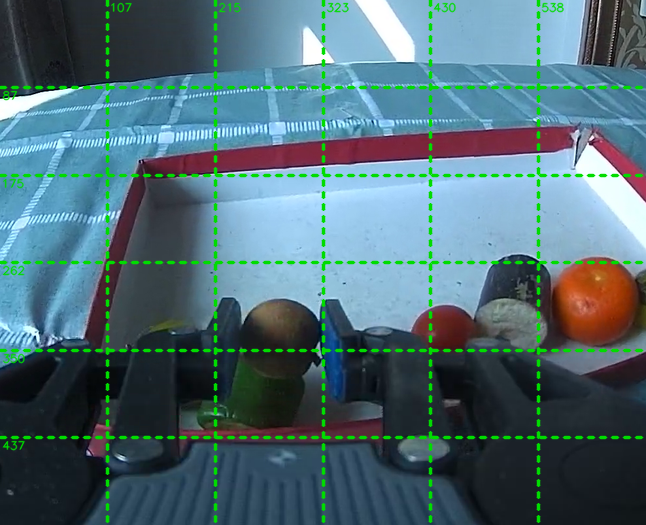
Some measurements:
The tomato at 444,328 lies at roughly 20 centimeters from the camera.
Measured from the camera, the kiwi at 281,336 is 14 centimeters away.
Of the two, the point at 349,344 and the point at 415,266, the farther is the point at 415,266.
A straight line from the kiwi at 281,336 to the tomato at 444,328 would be 9 centimeters long.
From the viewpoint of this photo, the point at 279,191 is 30 centimeters away.
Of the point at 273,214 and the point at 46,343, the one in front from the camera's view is the point at 46,343.
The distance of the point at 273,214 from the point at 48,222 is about 15 centimeters.
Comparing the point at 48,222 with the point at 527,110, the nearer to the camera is the point at 48,222.
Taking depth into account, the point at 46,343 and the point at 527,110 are 44 centimeters apart.
